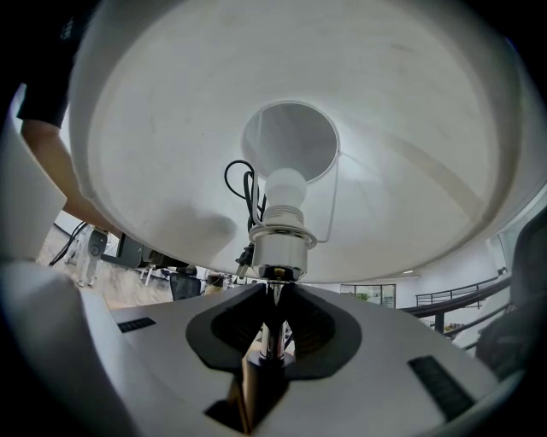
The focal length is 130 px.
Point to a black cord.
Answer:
[239, 184]

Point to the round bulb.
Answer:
(284, 186)

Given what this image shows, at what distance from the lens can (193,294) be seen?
1394 millimetres

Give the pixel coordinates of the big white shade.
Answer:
[171,128]
